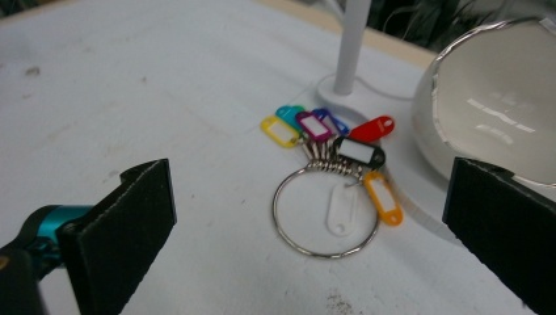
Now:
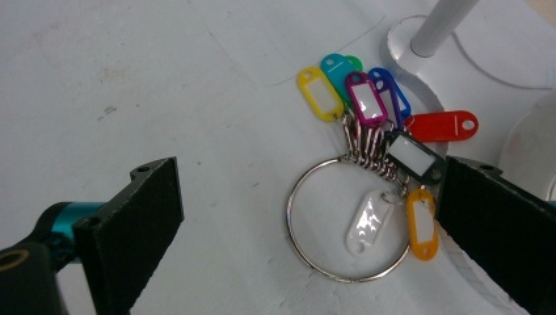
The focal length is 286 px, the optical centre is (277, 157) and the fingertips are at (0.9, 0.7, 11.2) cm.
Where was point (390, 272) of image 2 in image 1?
[371, 242]
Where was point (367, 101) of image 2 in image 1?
[315, 126]
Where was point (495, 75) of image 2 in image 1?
[392, 94]
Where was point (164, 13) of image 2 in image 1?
[153, 106]
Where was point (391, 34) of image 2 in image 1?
[319, 87]
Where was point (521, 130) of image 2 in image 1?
[413, 113]
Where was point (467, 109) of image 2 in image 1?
[384, 114]
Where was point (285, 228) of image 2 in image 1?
[275, 229]
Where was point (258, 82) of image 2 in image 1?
[232, 133]
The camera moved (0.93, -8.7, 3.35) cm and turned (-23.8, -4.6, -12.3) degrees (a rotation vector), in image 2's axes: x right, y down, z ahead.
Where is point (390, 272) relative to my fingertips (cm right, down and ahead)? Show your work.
In image 1: (371, 242)
Lens distortion: small
Corrected for the turn = (371, 242) rotated by (23.8, 4.6, 12.3) degrees = (385, 142)
Parallax in y = 142 - 272 = -130 px
Pixels from centre = 142 - 157 = -15 px
Depth = (focal length * move down - pixels from centre * move ahead) / parallax = (286 * (-8.7) - (-15) * 3.35) / (-130) = (-2488.2 - (-50.25)) / (-130) = -2437.95 / (-130) = 18.8 cm
Right of the camera = (x - centre x) * depth / focal length = (390 - 277) * 18.8 / 286 = 7.4 cm
Down from the camera = (y - centre y) * depth / focal length = (272 - 157) * 18.8 / 286 = 7.6 cm
From the fingertips = (right, down, depth) - fingertips = (7.4, 7.6, 18.8) - (0.9, 0.7, 11.2) = (6.5, 6.9, 7.6) cm
Between the fingers? no
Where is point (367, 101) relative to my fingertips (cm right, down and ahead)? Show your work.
In image 1: (315, 126)
Lens distortion: small
Corrected for the turn = (315, 126) rotated by (23.8, 4.6, 12.3) degrees = (367, 5)
Parallax in y = 5 - 101 = -96 px
Pixels from centre = 5 - 157 = -152 px
Depth = (focal length * move down - pixels from centre * move ahead) / parallax = (286 * (-8.7) - (-152) * 3.35) / (-96) = (-2488.2 - (-509.2)) / (-96) = -1979 / (-96) = 20.6 cm
Right of the camera = (x - centre x) * depth / focal length = (367 - 277) * 20.6 / 286 = 6.5 cm
Down from the camera = (y - centre y) * depth / focal length = (101 - 157) * 20.6 / 286 = -4.0 cm
From the fingertips = (right, down, depth) - fingertips = (6.5, -4.0, 20.6) - (0.9, 0.7, 11.2) = (5.6, -4.7, 9.4) cm
Between the fingers? no
